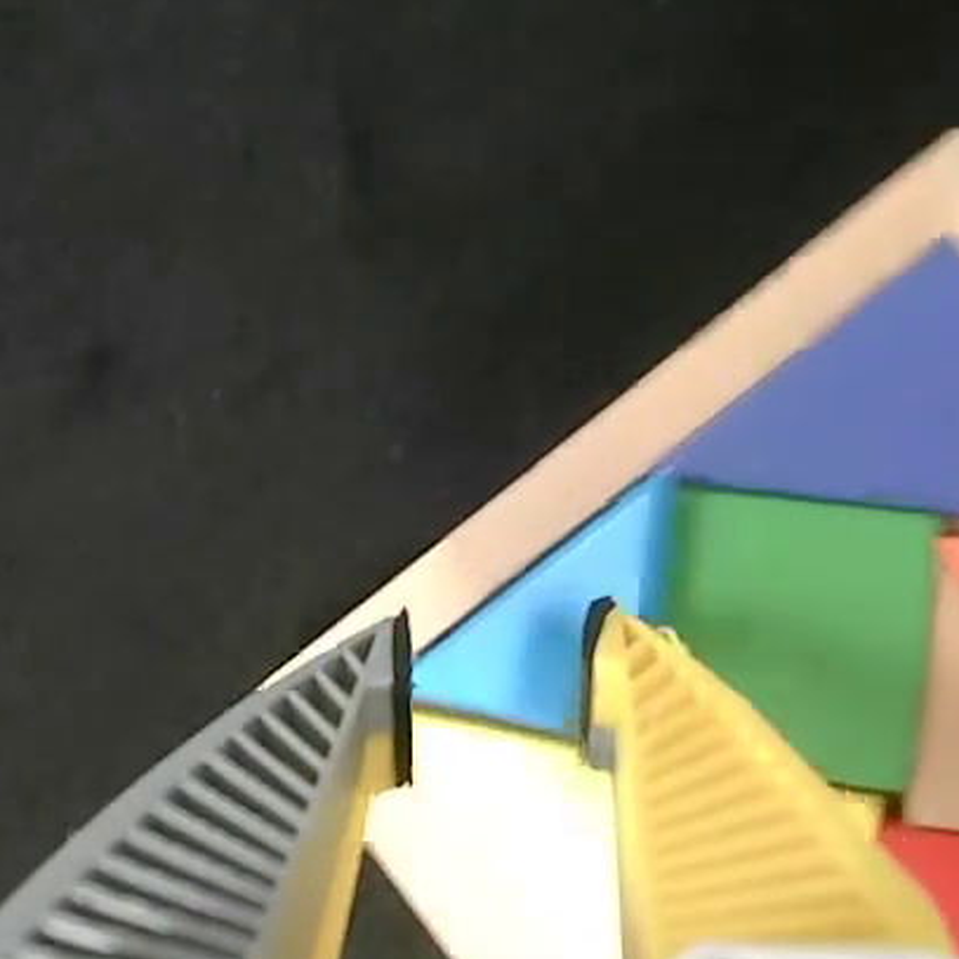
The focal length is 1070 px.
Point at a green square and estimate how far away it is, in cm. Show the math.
Location: (799, 597)
Edge pixels: (673, 626), (928, 655)
Size in the image = √((928 - 673)² + (655 - 626)²) = 257 px
Real size ≈ 3.1 cm
Distance = focal length × real size / size in the image = 1070 × 3.1 / 257 = 12.9 cm
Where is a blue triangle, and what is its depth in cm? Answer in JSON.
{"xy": [929, 406], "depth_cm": 13.4}
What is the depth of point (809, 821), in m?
0.09
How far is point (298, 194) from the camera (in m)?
0.16
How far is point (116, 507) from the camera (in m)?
0.16
